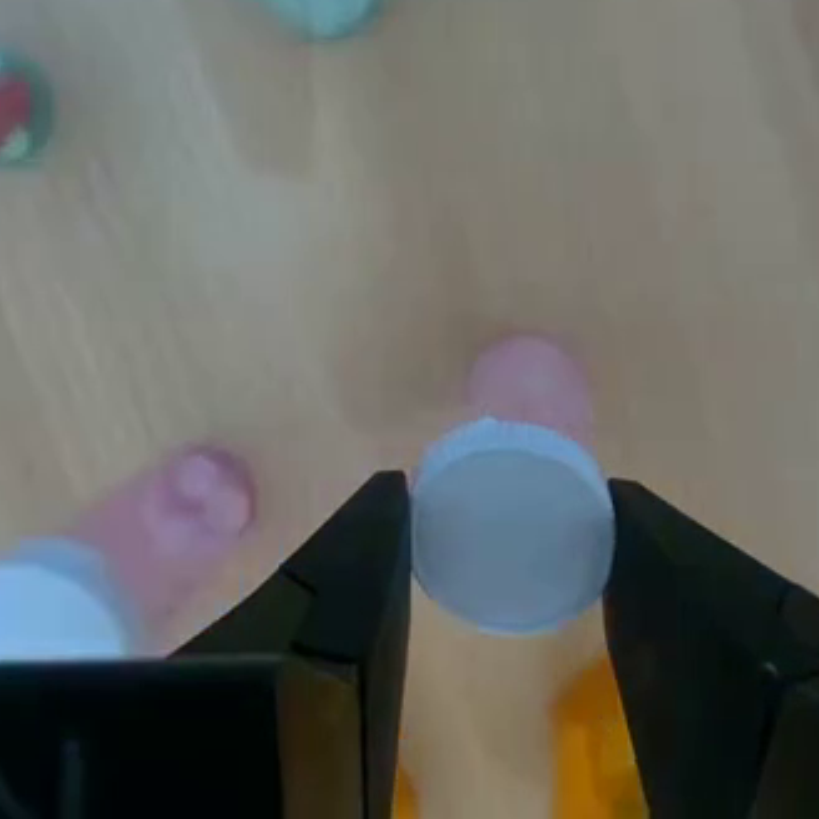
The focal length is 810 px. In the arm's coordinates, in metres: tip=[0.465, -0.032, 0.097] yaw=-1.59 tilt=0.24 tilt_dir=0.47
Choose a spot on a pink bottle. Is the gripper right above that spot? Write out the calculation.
Pink bottle: pixel (70, 598)
Spot straight below the gripper: (519, 518)
Offset right in the picture ≈ -0.059 m
Offset up in the picture ≈ -0.010 m
Picture right, in the arm's axes = (cos(yaw), sin(yaw)) = (cos(-1.59), sin(-1.59)) = (-0.019, -1.000)
Picture up, in the arm's axes = (-sin(yaw), cos(yaw)) = (1.000, -0.019)
Move = offset right * picture right + offset up * picture up = -0.059 * (-0.019, -1.000) + (-0.010) * (1.000, -0.019) = (-0.009, 0.059) m
Goal = tip + move = (0.465, -0.032) + (-0.009, 0.059) = (0.456, 0.027) m
Length of the move = sqrt((-0.009)^2 + 0.059^2) = 0.060 m
Lined up (within 0.02 m)? 0.060 >= 0.02, so no
